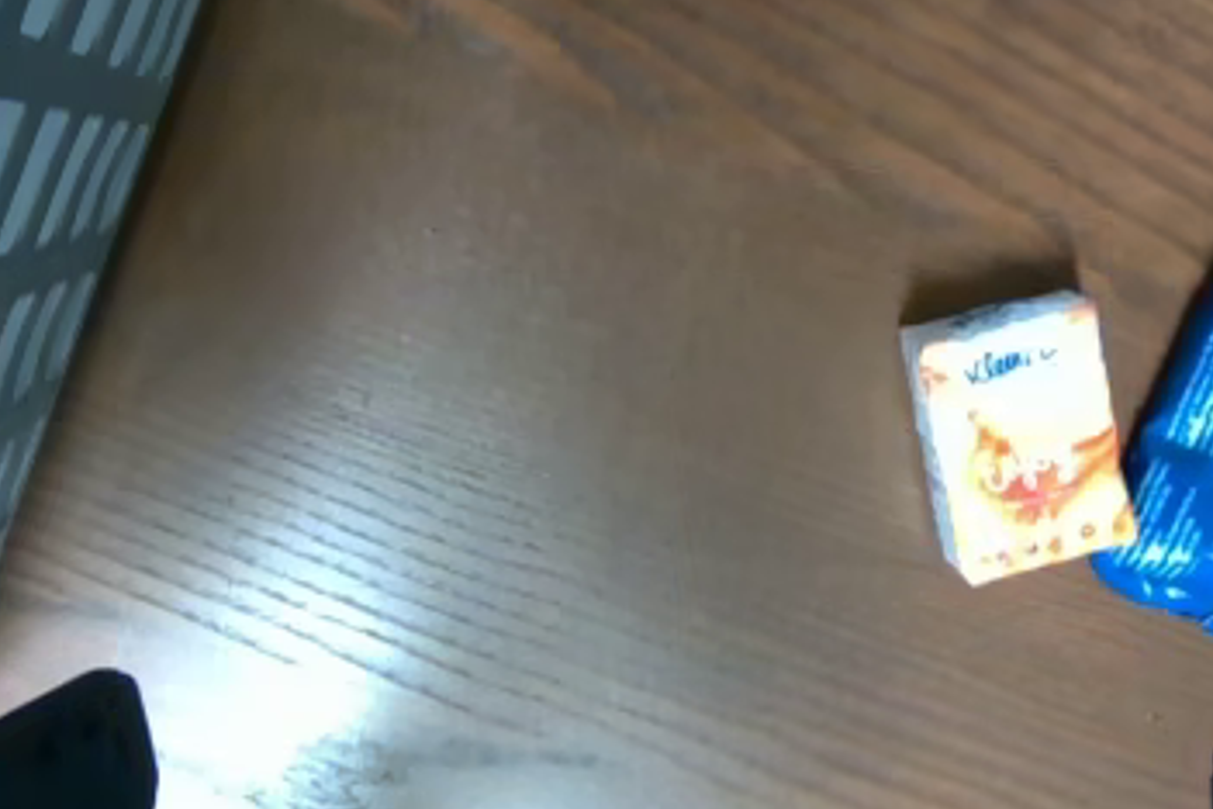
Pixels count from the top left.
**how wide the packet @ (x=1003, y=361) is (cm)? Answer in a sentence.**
The packet @ (x=1003, y=361) is approximately 5.4 cm in width.

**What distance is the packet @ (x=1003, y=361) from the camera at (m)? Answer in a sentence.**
The packet @ (x=1003, y=361) has a depth from the camera of 0.312 m.

